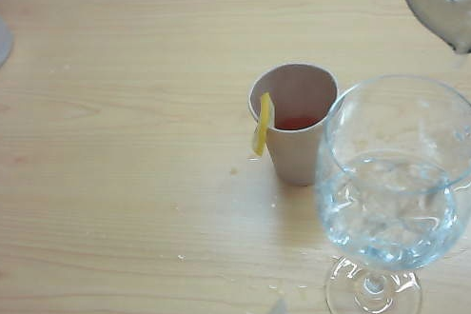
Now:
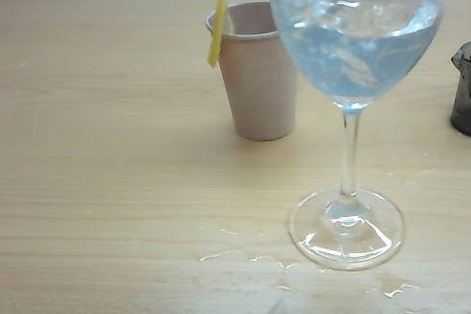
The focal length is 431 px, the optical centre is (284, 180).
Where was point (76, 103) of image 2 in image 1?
[128, 128]
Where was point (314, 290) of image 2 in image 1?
out of view
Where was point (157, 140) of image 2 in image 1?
[207, 182]
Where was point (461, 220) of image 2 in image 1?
[469, 292]
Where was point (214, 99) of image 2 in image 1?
[253, 126]
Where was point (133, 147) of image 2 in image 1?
[187, 190]
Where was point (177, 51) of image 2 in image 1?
[212, 51]
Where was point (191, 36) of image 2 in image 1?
[223, 27]
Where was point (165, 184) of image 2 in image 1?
[219, 237]
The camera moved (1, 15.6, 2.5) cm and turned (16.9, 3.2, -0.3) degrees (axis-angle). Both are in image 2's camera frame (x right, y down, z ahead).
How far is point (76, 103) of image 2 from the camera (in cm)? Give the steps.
Match in image 1: (128, 128)
Lens distortion: small
With the camera's turn undone = (128, 128) rotated by (-16.9, -3.2, 0.3) degrees = (99, 256)
Parallax in y = 256 - 103 = 153 px
Pixels from centre = 256 - 180 = 76 px
Depth = (focal length * move down - pixels from centre * move ahead) / parallax = (431 * 15.6 - 76 * 2.5) / 153 = (6723.6 - 190) / 153 = 6533.6 / 153 = 42.7 cm
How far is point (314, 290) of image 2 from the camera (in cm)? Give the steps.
Match in image 1: out of view, so can't triangulate
Depth: about 24.1 cm
